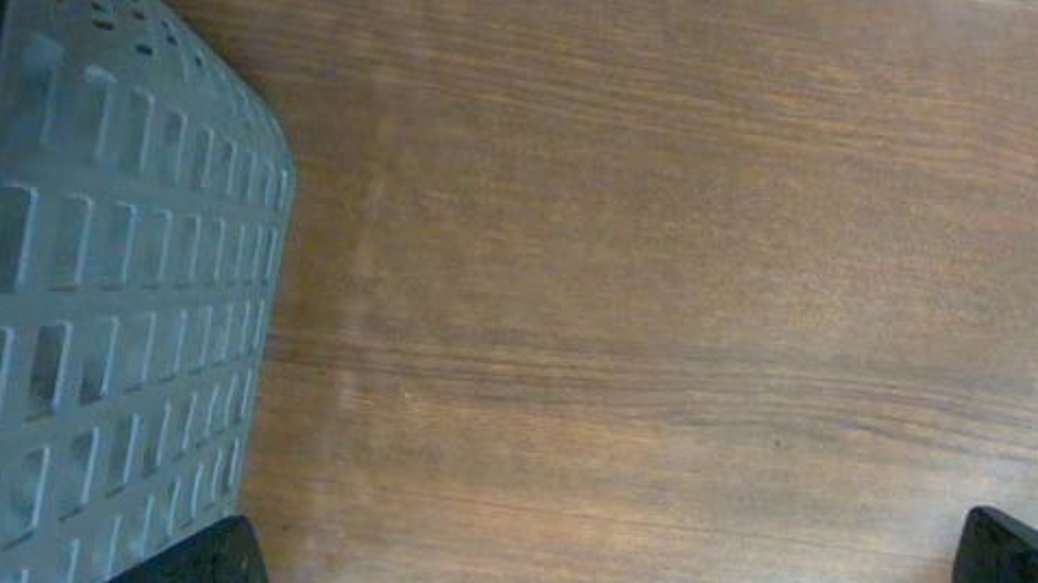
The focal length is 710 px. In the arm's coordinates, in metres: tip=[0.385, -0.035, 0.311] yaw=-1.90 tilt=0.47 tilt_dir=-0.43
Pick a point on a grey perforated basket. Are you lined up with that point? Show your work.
Grey perforated basket: pixel (114, 242)
Spot straight below the gripper: (587, 364)
Gap right in the picture ≈ -0.152 m
Gap up in the picture ≈ 0.052 m
Picture right, in the arm's axes = (cos(yaw), sin(yaw)) = (cos(-1.90), sin(-1.90)) = (-0.323, -0.946)
Picture up, in the arm's axes = (-sin(yaw), cos(yaw)) = (0.946, -0.323)
Move = gap right · picture right + gap up · picture up = -0.152 · (-0.323, -0.946) + 0.052 · (0.946, -0.323) = (0.098, 0.127) m
Goal = tip + move = (0.385, -0.035) + (0.098, 0.127) = (0.483, 0.092) m
Distance to move = √(0.098² + 0.127²) = 0.160 m
Lined up (within 0.02 m)? 0.160 ≥ 0.02, so no
